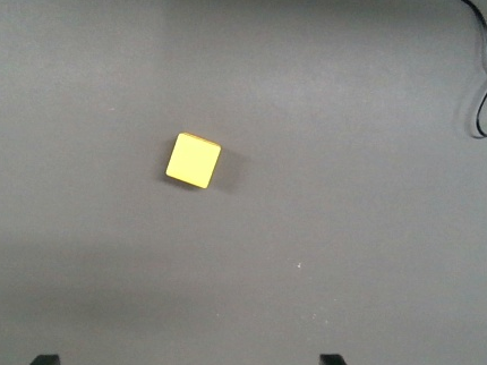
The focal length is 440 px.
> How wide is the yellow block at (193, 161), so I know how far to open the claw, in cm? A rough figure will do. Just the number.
5
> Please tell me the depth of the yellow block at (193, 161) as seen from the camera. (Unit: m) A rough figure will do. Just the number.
0.50
